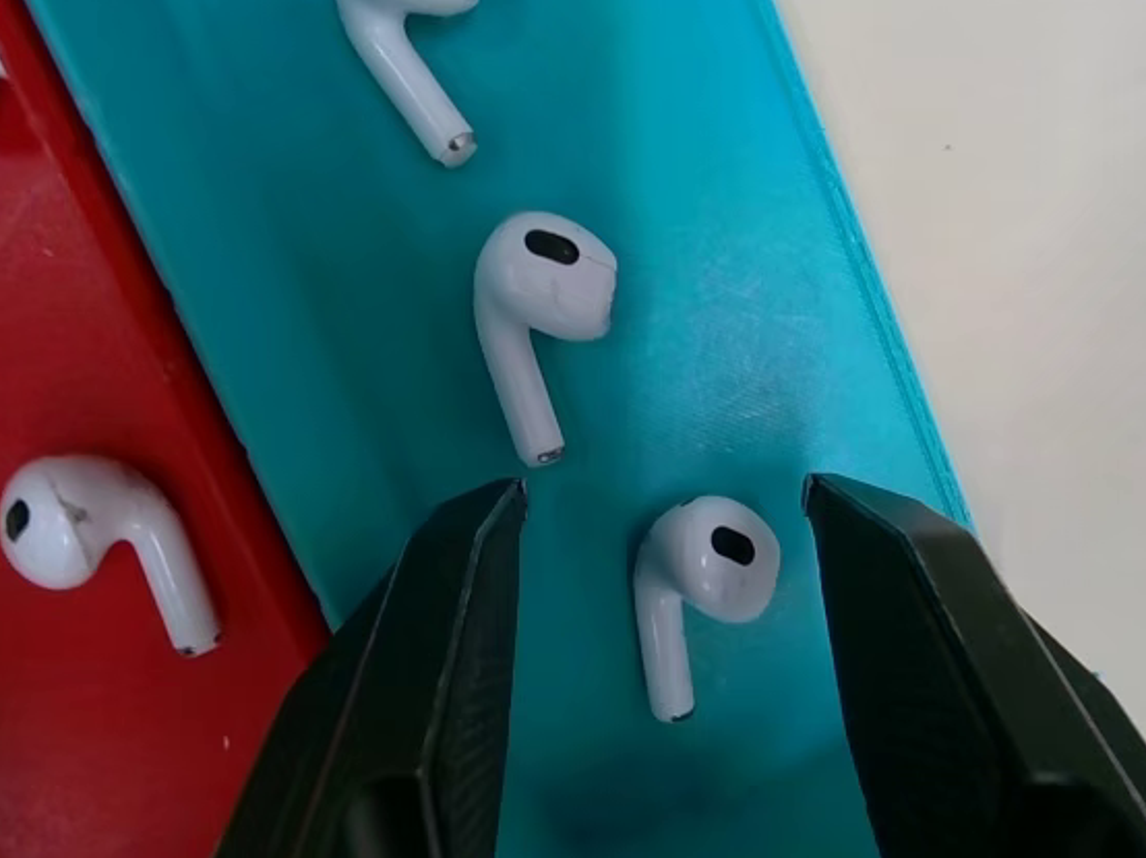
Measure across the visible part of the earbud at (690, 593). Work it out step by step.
Real size ≈ 2.5 cm
Edges: (642, 660), (751, 509)
Size in pixels = √((751 - 642)² + (660 - 509)²) = 186 px
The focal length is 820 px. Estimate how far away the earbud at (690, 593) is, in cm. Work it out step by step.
Distance from the camera = focal length × real size / size in pixels = 820 × 2.5 / 186 = 11.0 cm
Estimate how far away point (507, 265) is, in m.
0.095
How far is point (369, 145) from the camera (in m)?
0.099
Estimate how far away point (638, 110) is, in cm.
10.7
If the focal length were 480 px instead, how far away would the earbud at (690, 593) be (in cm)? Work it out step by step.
Distance from the camera = focal length × real size / size in pixels = 480 × 2.5 / 186 = 6.5 cm
